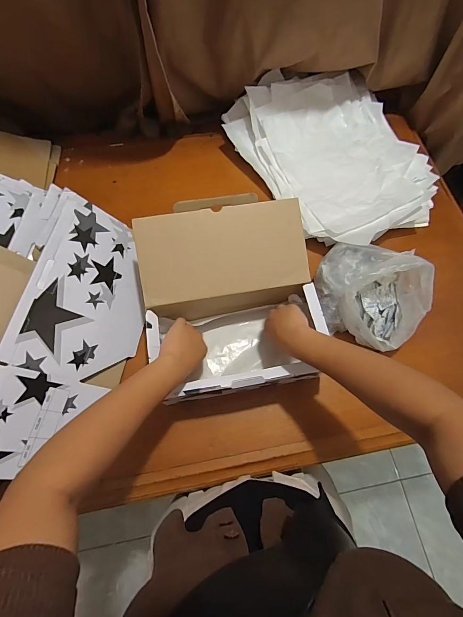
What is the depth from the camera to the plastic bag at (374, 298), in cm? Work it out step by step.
Opposite edges: (314, 285), (433, 285)
Physical size parallel to the image plane ≈ 21.2 cm
Size in pixels = 433 - 314 = 119 px
Focal length ≈ 310 px
Depth = focal length · physical size / size in pixels = 310 · 21.2 / 119 = 55.2 cm
